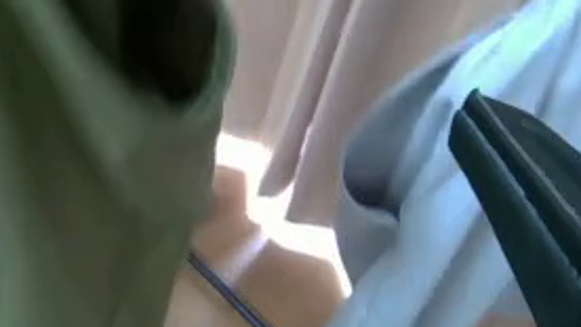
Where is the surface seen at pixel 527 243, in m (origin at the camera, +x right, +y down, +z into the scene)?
(0.042, 0.014, 0.135)

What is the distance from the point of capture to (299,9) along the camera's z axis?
35.19 inches

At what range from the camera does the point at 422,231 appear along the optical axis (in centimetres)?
34.8

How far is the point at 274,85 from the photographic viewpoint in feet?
3.33

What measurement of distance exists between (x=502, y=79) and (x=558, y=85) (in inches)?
0.92

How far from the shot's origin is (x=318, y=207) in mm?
1142

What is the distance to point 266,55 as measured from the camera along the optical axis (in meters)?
0.99

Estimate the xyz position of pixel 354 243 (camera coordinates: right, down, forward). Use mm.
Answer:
(34, 44, 397)

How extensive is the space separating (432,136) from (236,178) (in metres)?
0.92

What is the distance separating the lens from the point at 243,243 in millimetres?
1163

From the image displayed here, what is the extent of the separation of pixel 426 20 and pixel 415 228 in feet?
1.60

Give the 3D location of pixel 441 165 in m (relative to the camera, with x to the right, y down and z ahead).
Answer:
(0.064, 0.001, 0.319)

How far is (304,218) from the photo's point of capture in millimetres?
1160

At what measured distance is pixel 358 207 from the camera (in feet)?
1.24

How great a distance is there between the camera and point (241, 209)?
119.5 centimetres
